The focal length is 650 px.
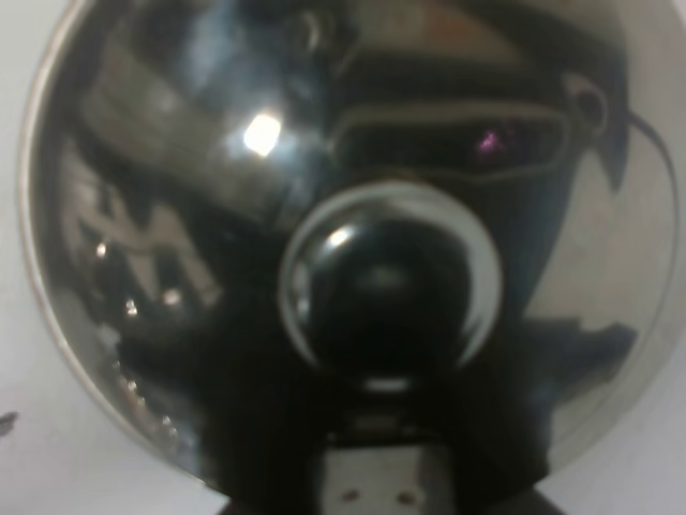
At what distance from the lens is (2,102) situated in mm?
160

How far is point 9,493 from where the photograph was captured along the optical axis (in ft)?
0.796

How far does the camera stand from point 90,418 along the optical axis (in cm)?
23.6

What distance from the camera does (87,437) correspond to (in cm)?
24.1

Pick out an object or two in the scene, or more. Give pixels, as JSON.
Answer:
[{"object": "teapot", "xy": [387, 279]}]

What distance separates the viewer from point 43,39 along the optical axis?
0.156m

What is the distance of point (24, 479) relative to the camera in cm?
24.1

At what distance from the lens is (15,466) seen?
0.235 metres

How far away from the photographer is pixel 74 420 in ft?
0.766
